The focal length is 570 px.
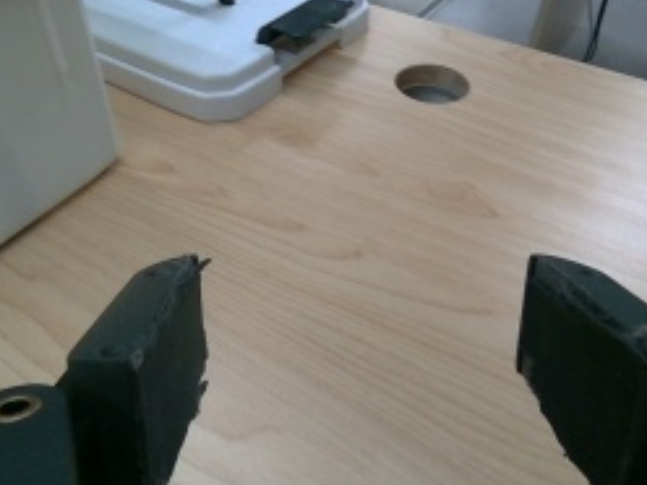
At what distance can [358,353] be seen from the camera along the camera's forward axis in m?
0.233

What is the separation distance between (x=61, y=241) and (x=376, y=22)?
0.955 ft

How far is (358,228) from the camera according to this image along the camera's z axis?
28.4 centimetres

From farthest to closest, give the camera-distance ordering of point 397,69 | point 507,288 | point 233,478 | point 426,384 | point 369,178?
point 397,69 > point 369,178 > point 507,288 > point 426,384 > point 233,478

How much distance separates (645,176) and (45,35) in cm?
31.0

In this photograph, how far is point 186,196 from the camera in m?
0.299

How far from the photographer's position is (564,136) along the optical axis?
341 millimetres

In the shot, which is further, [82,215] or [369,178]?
[369,178]

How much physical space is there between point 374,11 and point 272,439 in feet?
1.187

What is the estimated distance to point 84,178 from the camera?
295mm

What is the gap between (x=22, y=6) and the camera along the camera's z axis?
8.86 inches

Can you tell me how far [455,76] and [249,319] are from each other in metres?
0.240

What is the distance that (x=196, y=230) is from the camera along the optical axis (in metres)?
0.281

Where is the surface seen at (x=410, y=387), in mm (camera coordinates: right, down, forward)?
(34, 57, 222)

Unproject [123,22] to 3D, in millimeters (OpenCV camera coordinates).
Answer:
(-131, -144, 375)

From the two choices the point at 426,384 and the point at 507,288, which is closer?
the point at 426,384

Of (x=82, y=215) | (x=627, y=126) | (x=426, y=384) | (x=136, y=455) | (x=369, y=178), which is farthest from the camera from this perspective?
(x=627, y=126)

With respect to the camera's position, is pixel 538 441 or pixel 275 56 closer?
pixel 538 441

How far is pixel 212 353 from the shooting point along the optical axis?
231 mm

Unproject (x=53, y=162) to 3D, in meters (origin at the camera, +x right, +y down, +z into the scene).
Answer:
(-0.130, -0.038, 0.273)

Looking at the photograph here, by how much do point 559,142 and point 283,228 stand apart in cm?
17.7

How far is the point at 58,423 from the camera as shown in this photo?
62 mm

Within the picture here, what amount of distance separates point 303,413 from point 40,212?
0.169 metres
